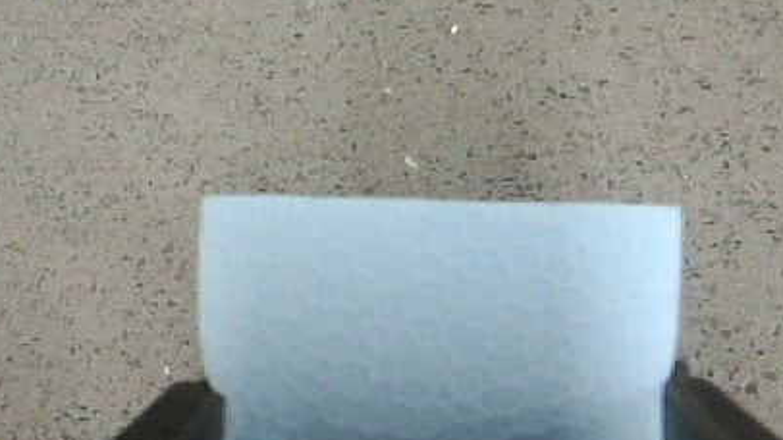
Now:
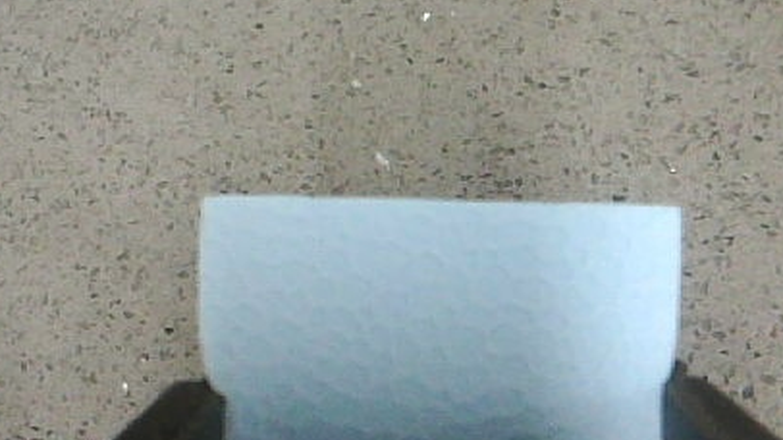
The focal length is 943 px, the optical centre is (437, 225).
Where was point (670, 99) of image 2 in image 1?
[684, 110]
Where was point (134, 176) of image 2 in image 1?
[179, 174]
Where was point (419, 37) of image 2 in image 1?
[448, 48]
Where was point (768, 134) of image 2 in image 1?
[776, 145]
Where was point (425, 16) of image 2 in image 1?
[454, 28]
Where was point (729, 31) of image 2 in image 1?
[741, 48]
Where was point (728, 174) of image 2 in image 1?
[737, 182]
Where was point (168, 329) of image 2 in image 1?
hidden
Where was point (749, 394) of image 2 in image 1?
[752, 389]
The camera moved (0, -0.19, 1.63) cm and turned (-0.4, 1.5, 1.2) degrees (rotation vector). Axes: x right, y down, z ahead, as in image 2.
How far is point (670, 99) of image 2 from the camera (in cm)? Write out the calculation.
Match in image 1: (684, 110)
Lens distortion: small
With the camera's turn undone = (684, 110) rotated by (0.4, -1.5, -1.2) degrees = (655, 99)
Parallax in x = 655 - 670 = -15 px
Pixels from centre = 655 - 437 = 218 px
Depth = (focal length · move right - pixels from centre · move ahead) / parallax = (943 · 0 - 218 · 1.63) / (-15) = (0 - 355.34) / (-15) = -355.34 / (-15) = 23.7 cm
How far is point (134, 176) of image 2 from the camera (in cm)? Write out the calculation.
Match in image 1: (179, 174)
Lens distortion: small
With the camera's turn undone = (179, 174) rotated by (0.4, -1.5, -1.2) degrees = (151, 173)
Parallax in x = 151 - 134 = 17 px
Pixels from centre = 151 - 437 = -286 px
Depth = (focal length · move right - pixels from centre · move ahead) / parallax = (943 · 0 - (-286) · 1.63) / 17 = (0 - (-466.18)) / 17 = 466.18 / 17 = 27.4 cm
